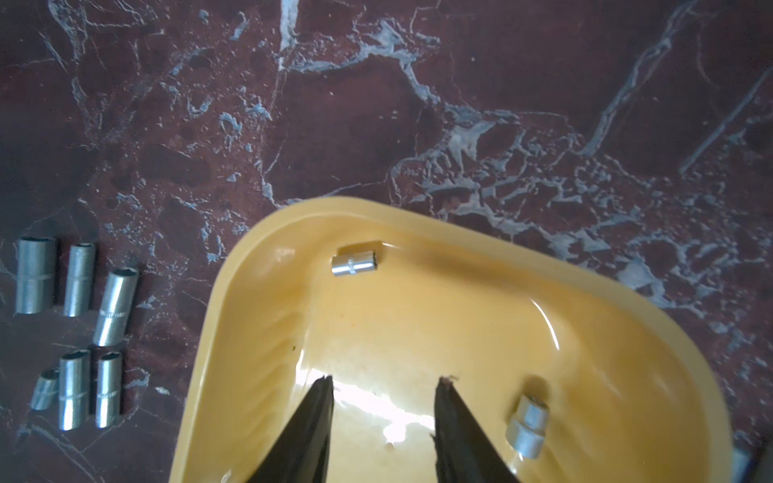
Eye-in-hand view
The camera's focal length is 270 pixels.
(1) The socket — real length?
Solution: 2.6 cm
(2) How far into the scene is the socket, counting from the camera?
Options: 22.8 cm | 13.2 cm | 7.6 cm | 4.4 cm
Solution: 13.2 cm
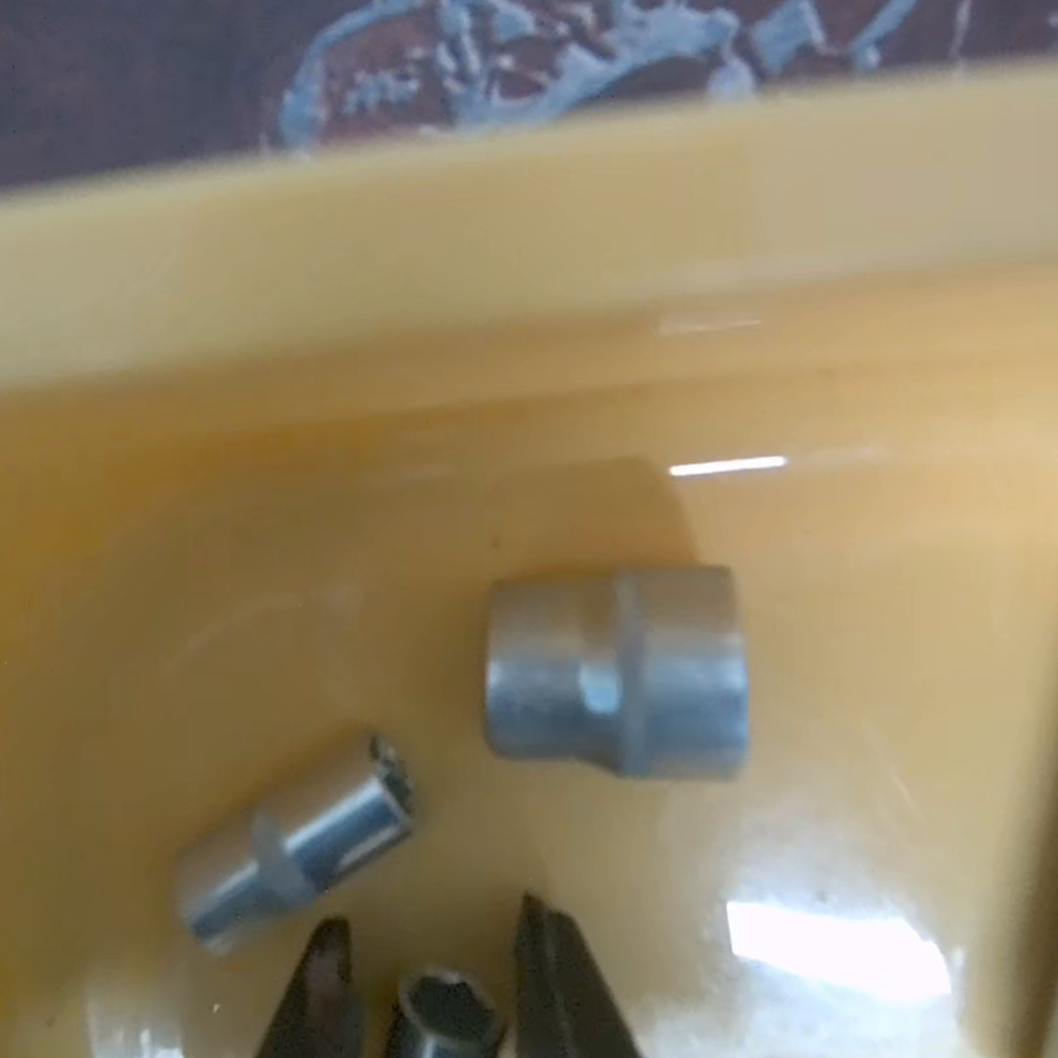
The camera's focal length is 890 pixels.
(3) How far into the scene is the stubby socket, counting from the camera?
Options: 8.1 cm | 4.9 cm
Solution: 8.1 cm
